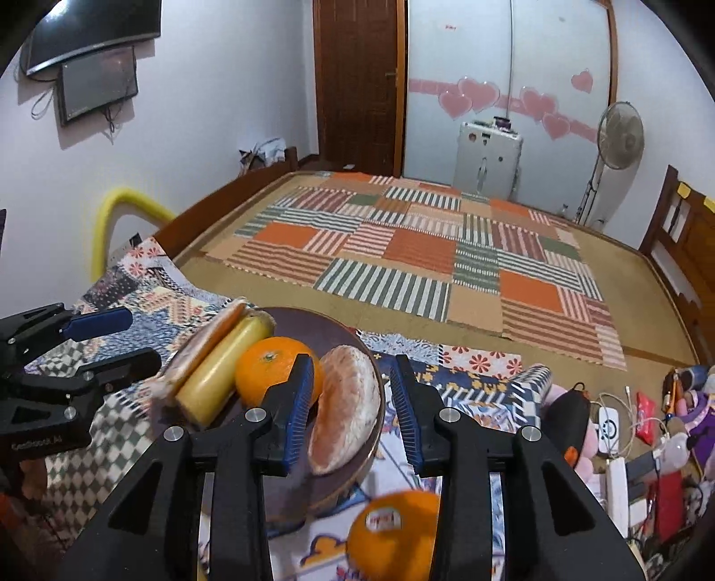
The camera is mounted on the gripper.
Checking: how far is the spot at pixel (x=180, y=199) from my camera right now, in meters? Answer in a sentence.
The spot at pixel (x=180, y=199) is at a depth of 1.278 m.
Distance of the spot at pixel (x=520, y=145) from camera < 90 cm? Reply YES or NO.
NO
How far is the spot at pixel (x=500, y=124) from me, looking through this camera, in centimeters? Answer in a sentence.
In camera coordinates, the spot at pixel (x=500, y=124) has a depth of 120.3 cm.
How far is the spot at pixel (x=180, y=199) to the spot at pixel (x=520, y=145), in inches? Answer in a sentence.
The estimated distance from the spot at pixel (x=520, y=145) to the spot at pixel (x=180, y=199) is 76.3 in.
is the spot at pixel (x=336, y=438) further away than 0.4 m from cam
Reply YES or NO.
NO
